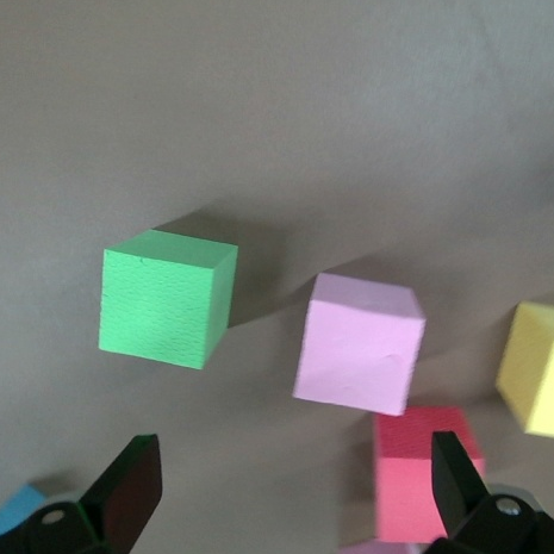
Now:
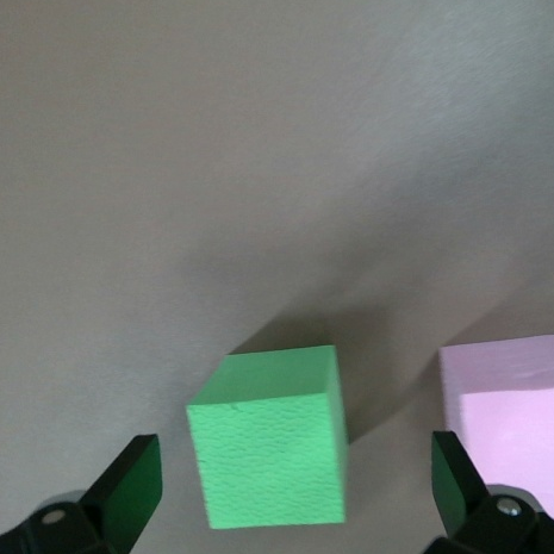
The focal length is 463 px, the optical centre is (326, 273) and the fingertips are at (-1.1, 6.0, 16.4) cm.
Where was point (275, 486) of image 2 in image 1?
[156, 329]
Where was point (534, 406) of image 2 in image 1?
[359, 323]
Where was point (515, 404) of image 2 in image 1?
[347, 317]
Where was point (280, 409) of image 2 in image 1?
[175, 272]
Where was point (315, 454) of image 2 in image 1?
[192, 313]
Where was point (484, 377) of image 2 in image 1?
[337, 295]
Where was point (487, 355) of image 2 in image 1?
[350, 285]
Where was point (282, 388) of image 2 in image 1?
[182, 259]
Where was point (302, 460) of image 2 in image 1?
[181, 315]
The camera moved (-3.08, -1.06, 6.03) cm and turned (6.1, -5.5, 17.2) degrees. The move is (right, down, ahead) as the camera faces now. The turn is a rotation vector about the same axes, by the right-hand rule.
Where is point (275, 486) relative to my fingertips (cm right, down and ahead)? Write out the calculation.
Match in image 1: (156, 329)
Lens distortion: small
Corrected for the turn = (156, 329) rotated by (-6.1, 5.5, -17.2) degrees = (232, 418)
Parallax in y = 418 - 486 = -68 px
Pixels from centre = 418 - 273 = 145 px
Depth = (focal length · move down - pixels from centre · move ahead) / parallax = (463 · (-1.06) - 145 · 6.03) / (-68) = (-490.78 - 874.35) / (-68) = -1365.13 / (-68) = 20.1 cm
Right of the camera = (x - centre x) · depth / focal length = (275 - 326) · 20.1 / 463 = -2.2 cm
Down from the camera = (y - centre y) · depth / focal length = (486 - 273) · 20.1 / 463 = 9.2 cm
From the fingertips = (right, down, depth) - fingertips = (-2.2, 9.2, 20.1) - (-1.1, 6.0, 16.4) = (-1.1, 3.2, 3.7) cm
Between the fingers? no
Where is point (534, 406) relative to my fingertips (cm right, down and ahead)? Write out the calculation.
Match in image 1: (359, 323)
Lens distortion: small
Corrected for the turn = (359, 323) rotated by (-6.1, 5.5, -17.2) degrees = (426, 355)
Parallax in x = 426 - 534 = -108 px
Pixels from centre = 426 - 326 = 100 px
Depth = (focal length · move right - pixels from centre · move ahead) / parallax = (463 · (-3.08) - 100 · 6.03) / (-108) = (-1426.04 - 603) / (-108) = -2029.04 / (-108) = 18.8 cm
Right of the camera = (x - centre x) · depth / focal length = (534 - 326) · 18.8 / 463 = 8.4 cm
Down from the camera = (y - centre y) · depth / focal length = (406 - 273) · 18.8 / 463 = 5.4 cm
From the fingertips = (right, down, depth) - fingertips = (8.4, 5.4, 18.8) - (-1.1, 6.0, 16.4) = (9.5, -0.6, 2.4) cm
Between the fingers? no
